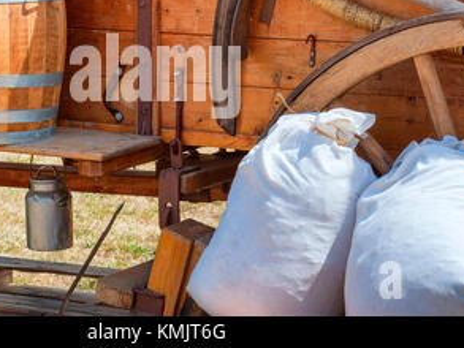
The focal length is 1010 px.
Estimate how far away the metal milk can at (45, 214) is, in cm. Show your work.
Edges: (45, 167), (47, 251)
Real size ≈ 31.0 cm
Size in pixels = sqrt((47 - 45)^2 + (251 - 167)^2) = 84 px
Distance = focal length * real size / size in pixels = 1010 * 31.0 / 84 = 372.7 cm
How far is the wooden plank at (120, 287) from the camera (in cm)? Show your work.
Edges: (95, 293), (149, 276)
Real size ≈ 18.7 cm
Size in pixels = sqrt((149 - 95)^2 + (293 - 276)^2) = 57 px
Distance = focal length * real size / size in pixels = 1010 * 18.7 / 57 = 331.4 cm
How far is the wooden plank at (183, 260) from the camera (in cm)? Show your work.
Edges: (199, 222), (163, 315)
Real size ≈ 31.9 cm
Size in pixels = sqrt((199 - 163)^2 + (315 - 222)^2) = 100 px
Distance = focal length * real size / size in pixels = 1010 * 31.9 / 100 = 322.2 cm
